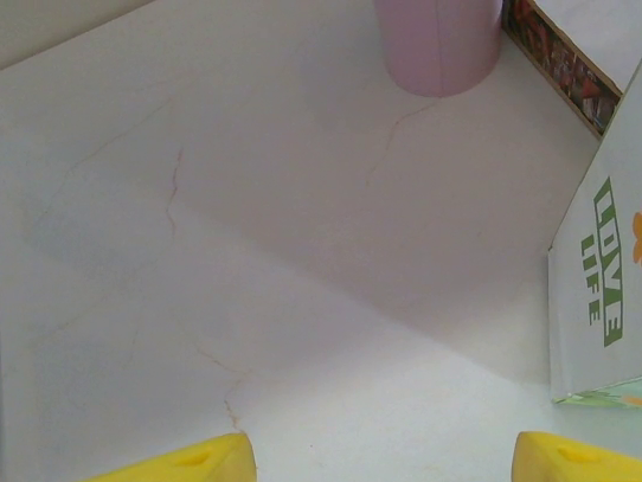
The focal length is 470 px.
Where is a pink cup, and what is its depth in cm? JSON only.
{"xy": [441, 44], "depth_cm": 35.9}
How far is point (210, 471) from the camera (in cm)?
7.4
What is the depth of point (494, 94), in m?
0.40
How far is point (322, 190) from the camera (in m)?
0.40
